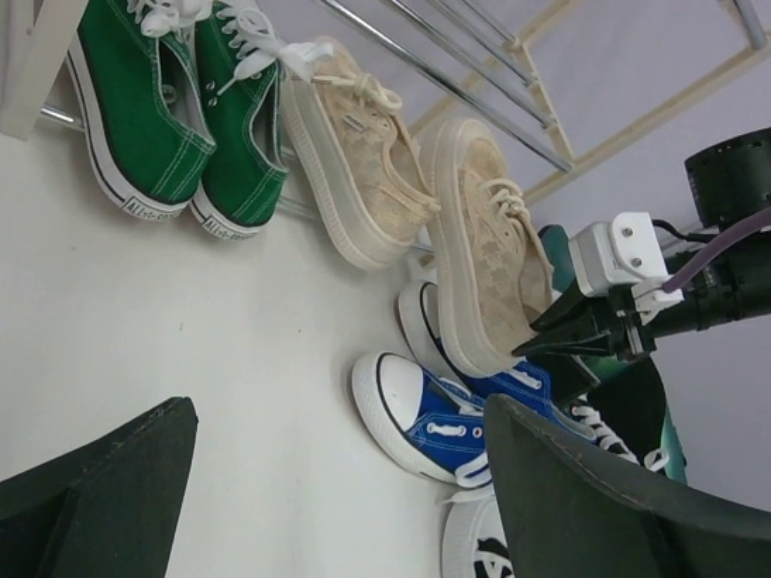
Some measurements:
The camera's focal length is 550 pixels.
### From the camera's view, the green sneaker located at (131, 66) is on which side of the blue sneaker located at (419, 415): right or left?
Left.

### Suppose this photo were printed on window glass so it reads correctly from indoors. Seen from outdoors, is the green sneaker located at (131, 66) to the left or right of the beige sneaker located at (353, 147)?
Right.

